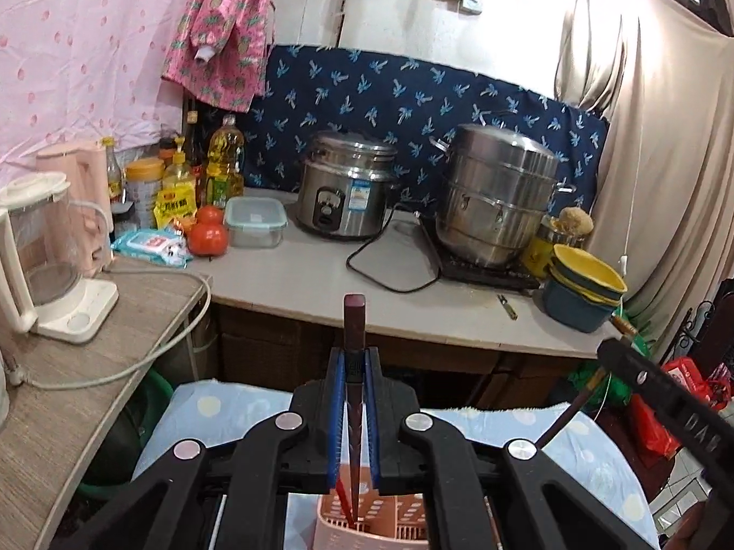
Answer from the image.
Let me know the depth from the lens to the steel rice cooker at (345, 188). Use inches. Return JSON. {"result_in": 30.9}
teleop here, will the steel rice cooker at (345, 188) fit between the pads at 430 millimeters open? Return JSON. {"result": true}
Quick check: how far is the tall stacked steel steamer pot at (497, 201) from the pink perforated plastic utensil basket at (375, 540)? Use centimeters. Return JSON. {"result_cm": 68.4}
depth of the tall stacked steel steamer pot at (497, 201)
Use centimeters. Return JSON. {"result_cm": 68.5}
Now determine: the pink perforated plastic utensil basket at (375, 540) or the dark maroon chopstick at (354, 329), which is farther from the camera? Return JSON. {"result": "pink perforated plastic utensil basket"}
